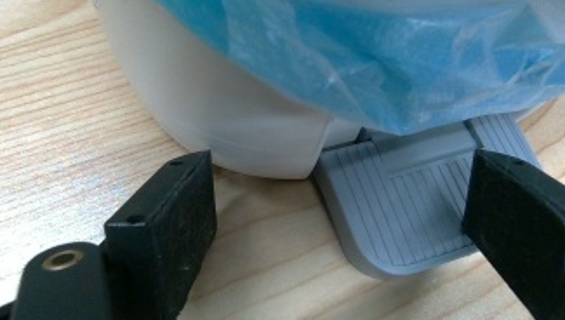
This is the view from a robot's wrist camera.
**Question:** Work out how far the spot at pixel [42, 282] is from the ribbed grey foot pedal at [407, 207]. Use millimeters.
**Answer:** approx 76 mm

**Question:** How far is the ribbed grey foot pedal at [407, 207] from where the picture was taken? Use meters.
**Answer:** Its depth is about 0.094 m.

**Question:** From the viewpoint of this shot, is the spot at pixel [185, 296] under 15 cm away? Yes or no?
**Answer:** yes

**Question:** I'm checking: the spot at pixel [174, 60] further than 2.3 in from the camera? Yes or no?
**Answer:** yes

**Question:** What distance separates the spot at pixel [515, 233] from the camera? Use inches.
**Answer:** Around 2.8 in.

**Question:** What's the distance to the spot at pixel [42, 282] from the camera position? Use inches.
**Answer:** Its depth is about 2.2 in.

